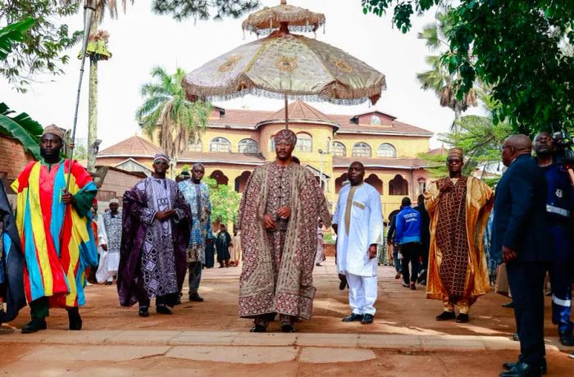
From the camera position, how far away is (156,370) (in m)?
4.28

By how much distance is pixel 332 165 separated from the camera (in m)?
50.6

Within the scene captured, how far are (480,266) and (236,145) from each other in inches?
1818

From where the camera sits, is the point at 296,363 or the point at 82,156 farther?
the point at 82,156

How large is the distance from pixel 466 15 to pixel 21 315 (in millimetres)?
6251

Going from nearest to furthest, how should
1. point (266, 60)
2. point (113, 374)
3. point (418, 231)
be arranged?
point (113, 374) < point (266, 60) < point (418, 231)

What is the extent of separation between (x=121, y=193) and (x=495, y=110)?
11.6m

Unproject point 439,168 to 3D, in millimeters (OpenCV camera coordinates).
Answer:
(6977, -922, 29188)

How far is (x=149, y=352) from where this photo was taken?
4.80 metres

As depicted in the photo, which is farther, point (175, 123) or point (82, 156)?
point (82, 156)

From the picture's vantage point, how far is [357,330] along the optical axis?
619cm

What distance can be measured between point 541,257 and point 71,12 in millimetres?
14846

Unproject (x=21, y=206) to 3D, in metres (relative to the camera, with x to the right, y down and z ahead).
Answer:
(-2.46, 0.17, 5.91)

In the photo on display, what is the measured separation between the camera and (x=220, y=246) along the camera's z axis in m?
23.2

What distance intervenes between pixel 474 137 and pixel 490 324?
1825 cm

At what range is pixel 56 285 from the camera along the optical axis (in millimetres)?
5723

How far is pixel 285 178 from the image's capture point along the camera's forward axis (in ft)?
21.0

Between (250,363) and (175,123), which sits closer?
(250,363)

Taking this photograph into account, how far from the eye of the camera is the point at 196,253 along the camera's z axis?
8953 mm

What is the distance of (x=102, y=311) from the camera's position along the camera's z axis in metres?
7.77

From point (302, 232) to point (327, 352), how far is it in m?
1.69

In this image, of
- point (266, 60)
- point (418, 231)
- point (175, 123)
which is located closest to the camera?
point (266, 60)

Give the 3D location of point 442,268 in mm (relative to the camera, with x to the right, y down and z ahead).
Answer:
(1734, 892, 7102)
